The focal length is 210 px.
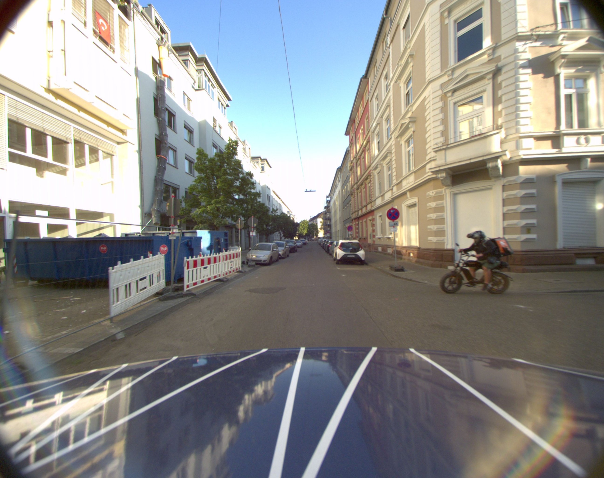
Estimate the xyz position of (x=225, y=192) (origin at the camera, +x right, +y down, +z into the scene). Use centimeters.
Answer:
(-513, -322, 1398)

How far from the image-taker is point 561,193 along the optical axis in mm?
7594

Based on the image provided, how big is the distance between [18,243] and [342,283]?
1220 centimetres

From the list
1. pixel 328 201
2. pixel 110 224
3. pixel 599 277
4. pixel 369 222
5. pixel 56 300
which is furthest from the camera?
pixel 328 201

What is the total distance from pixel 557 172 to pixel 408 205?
5.66 meters

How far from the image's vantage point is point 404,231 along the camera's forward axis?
13.1 metres

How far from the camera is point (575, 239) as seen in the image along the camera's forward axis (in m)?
7.89

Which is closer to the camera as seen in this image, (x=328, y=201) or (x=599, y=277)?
(x=599, y=277)

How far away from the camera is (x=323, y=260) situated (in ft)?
54.9

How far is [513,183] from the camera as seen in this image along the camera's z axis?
7.76 metres

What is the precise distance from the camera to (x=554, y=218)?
7650mm

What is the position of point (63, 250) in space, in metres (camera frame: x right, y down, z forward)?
(-8.04, 0.30, 7.13)

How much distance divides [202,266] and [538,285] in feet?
35.1

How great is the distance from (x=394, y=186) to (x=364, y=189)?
10582mm

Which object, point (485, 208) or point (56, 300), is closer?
point (56, 300)

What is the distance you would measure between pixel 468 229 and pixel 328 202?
2748 inches

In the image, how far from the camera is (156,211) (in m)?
13.6

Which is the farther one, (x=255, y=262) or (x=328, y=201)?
(x=328, y=201)

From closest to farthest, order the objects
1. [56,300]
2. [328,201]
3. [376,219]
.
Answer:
[56,300]
[376,219]
[328,201]

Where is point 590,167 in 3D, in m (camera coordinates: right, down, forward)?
(10.27, -2.62, 7.58)

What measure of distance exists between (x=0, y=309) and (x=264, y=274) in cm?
857

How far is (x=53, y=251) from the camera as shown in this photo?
23.8 ft

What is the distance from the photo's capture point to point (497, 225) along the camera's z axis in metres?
8.19
